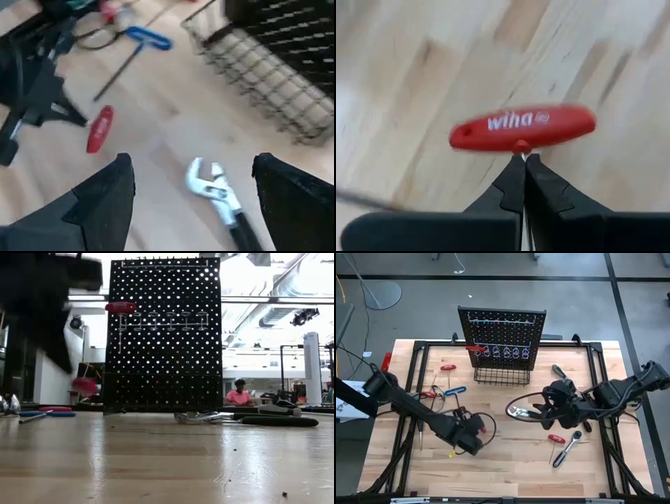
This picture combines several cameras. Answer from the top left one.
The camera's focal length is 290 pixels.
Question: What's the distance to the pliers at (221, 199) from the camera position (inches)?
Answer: 15.1 inches

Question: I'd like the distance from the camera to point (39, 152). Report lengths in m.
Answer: 0.482 meters

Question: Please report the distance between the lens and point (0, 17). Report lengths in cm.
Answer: 68.1 centimeters

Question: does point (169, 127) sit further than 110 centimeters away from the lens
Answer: no

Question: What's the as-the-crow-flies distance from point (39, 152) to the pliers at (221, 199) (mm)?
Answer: 309 millimeters

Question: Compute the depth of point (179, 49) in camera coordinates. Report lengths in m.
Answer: 0.532 meters

